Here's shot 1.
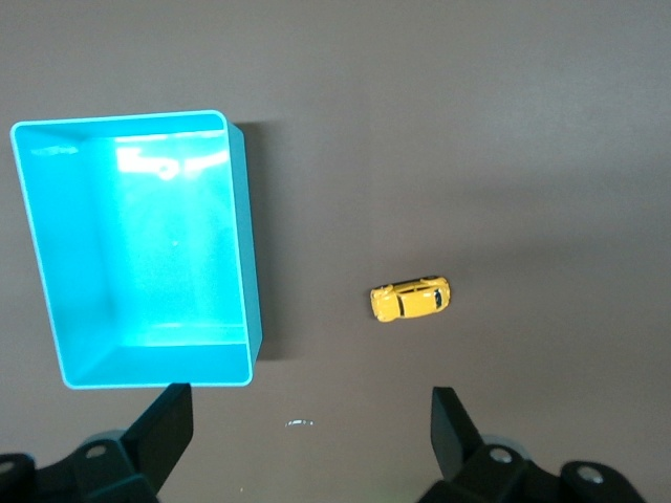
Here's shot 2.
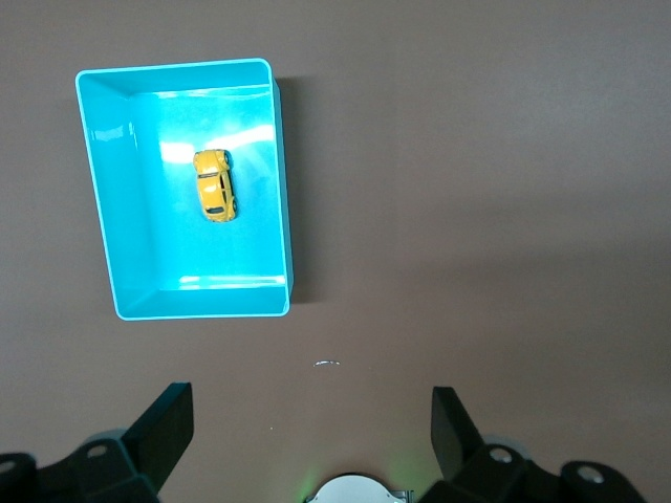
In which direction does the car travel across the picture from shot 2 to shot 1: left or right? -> Right.
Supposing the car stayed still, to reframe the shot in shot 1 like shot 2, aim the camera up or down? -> Down.
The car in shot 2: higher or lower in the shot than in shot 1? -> Higher.
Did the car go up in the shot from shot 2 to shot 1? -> No.
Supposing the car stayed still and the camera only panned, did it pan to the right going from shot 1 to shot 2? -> Yes.
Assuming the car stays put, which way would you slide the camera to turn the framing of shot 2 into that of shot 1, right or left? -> Left.
